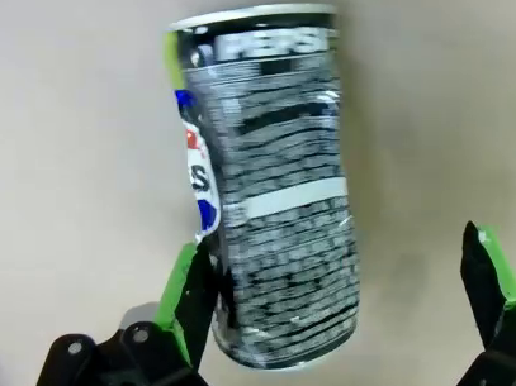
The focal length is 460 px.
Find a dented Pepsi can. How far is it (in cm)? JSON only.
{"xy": [259, 90], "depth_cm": 12.2}
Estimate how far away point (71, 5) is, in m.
0.156
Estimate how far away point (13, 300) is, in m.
0.195
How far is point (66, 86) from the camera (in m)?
0.164
